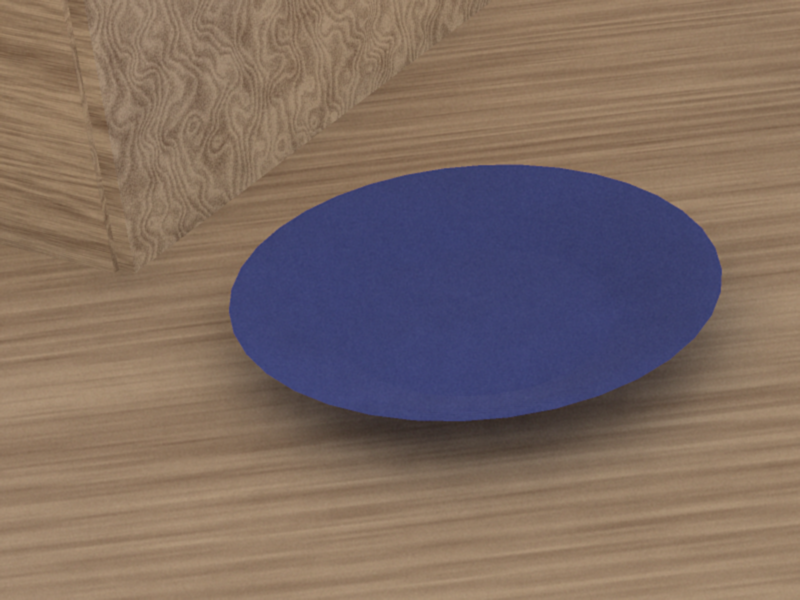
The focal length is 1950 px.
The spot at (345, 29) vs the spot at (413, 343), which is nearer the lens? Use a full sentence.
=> Measured from the camera, the closer of the spot at (345, 29) and the spot at (413, 343) is the spot at (413, 343).
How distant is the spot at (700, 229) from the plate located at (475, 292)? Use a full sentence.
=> Taking depth into account, the plate located at (475, 292) and the spot at (700, 229) are 3.8 inches apart.
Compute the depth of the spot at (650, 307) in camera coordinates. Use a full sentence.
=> In this image, the depth of the spot at (650, 307) is roughly 30.6 inches.
